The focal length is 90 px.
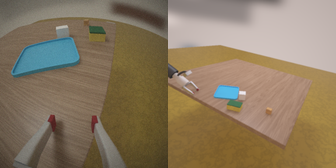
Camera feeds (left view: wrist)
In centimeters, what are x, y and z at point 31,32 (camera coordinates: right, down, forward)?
(-34.5, -34.8, 45.8)

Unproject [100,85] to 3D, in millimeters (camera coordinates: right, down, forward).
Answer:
(32, 4, 175)

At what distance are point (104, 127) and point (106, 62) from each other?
0.652 meters

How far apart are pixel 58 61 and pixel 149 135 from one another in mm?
967

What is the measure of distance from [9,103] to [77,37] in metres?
0.321

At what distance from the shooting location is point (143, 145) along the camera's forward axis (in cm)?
55.4

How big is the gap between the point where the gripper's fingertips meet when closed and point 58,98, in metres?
0.052

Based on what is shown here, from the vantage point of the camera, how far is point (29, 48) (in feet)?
0.934

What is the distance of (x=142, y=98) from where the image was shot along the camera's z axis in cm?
86.7

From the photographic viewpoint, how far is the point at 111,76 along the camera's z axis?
107.9cm

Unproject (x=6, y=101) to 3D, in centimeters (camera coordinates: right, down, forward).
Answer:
(-17.2, 3.8, 14.6)

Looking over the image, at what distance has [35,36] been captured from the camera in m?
0.379

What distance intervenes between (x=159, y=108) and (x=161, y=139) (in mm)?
364

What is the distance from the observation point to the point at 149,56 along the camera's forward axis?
1445 mm

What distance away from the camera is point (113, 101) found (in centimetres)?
85.8

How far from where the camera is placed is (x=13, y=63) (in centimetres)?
23.3

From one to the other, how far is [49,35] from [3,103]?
1.162 feet

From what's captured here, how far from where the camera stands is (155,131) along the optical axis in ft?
2.027

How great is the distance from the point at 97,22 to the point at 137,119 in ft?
2.927
